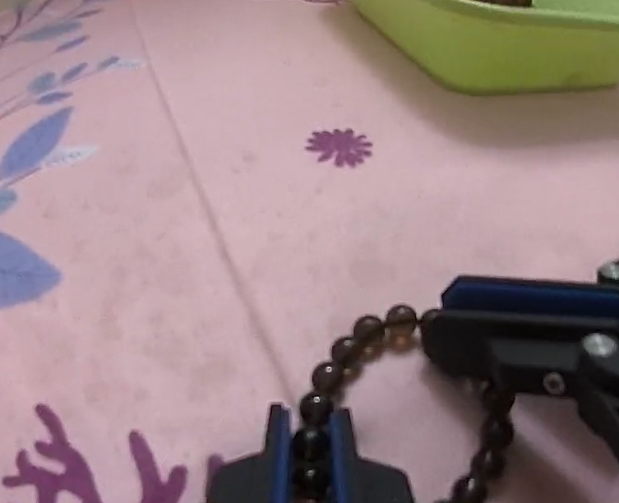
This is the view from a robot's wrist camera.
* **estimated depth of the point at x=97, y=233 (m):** 0.168
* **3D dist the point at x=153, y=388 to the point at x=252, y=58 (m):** 0.185
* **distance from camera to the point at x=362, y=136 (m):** 0.204
